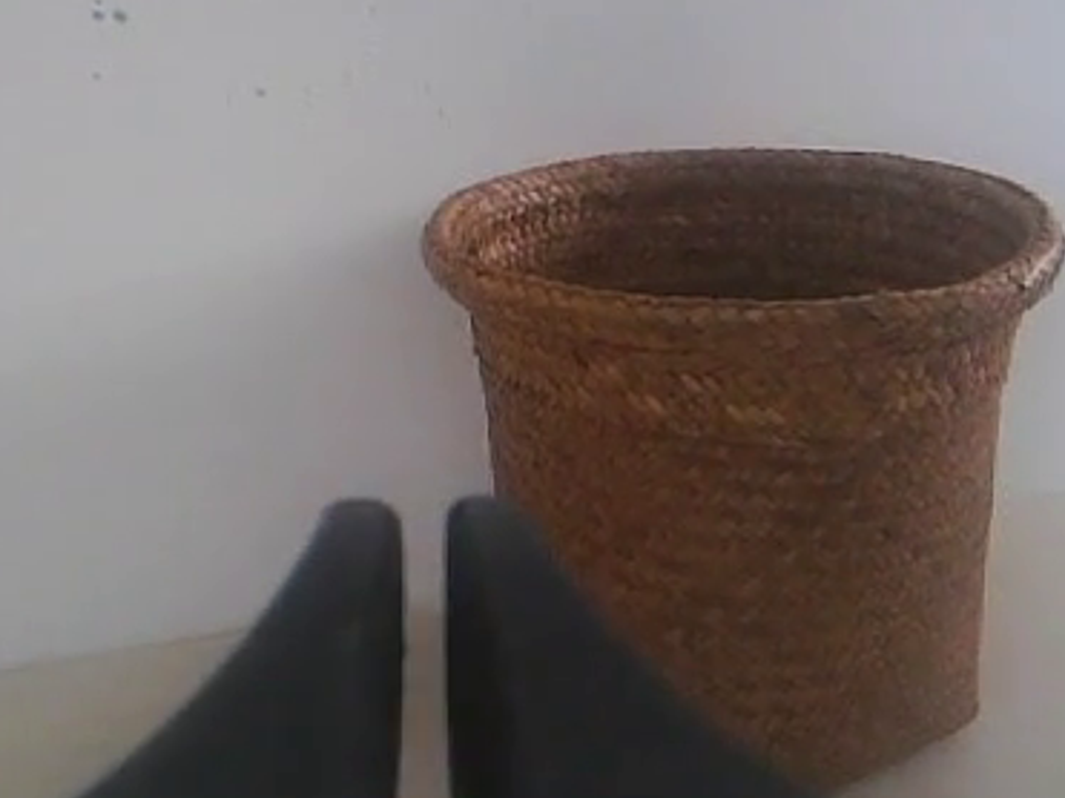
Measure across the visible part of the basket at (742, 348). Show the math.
Real span: about 20.2 cm
Edge pixels: (486, 400), (991, 497)
Span in the image = sqrt((991 - 486)^2 + (497 - 400)^2) = 514 px
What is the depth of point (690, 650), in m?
0.548
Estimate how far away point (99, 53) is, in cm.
63.1
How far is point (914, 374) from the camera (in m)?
0.498
